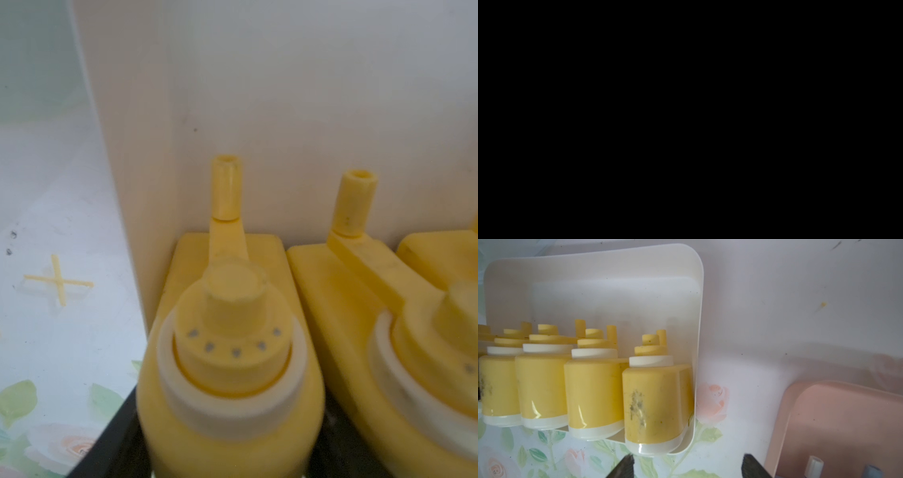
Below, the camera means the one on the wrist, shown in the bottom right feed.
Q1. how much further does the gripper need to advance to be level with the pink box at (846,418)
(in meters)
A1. 0.061 meters

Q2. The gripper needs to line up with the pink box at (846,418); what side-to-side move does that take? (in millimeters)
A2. Right: 158 millimeters

